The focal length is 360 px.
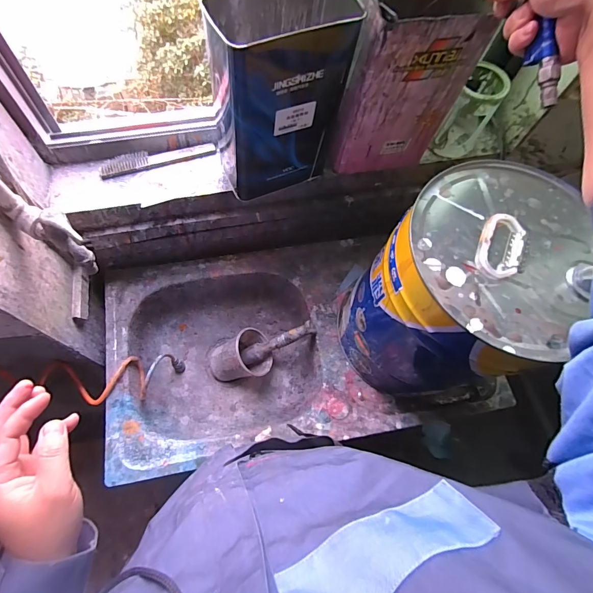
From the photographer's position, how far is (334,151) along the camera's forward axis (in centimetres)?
60.1

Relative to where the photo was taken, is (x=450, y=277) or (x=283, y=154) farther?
(x=283, y=154)

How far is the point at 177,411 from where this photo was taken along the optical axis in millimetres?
732

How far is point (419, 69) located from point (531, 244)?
0.26 meters

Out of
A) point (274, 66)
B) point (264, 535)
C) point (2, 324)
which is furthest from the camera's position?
point (2, 324)

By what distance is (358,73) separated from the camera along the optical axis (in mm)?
485

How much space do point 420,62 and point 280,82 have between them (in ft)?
0.60

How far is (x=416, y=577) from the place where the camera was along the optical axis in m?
0.20

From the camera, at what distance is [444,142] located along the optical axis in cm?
66.3

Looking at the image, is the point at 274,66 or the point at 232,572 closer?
the point at 232,572

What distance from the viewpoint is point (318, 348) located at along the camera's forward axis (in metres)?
0.71

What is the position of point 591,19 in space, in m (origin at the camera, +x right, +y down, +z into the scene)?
(0.223, -0.213, 0.286)

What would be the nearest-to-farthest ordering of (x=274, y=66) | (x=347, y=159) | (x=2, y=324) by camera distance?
(x=274, y=66) < (x=2, y=324) < (x=347, y=159)

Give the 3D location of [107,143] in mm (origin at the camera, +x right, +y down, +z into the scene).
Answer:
(-323, -261, 570)

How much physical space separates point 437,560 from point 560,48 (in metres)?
0.40

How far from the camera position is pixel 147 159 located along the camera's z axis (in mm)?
585

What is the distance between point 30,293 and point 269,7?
0.49 m

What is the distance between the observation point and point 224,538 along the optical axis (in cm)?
27.1

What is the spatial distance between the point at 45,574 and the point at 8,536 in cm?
4.5

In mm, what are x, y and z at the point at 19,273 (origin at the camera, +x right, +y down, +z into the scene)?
(-368, -31, 439)

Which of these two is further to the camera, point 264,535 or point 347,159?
point 347,159

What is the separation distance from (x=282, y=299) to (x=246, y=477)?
518 mm

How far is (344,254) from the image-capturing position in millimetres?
784
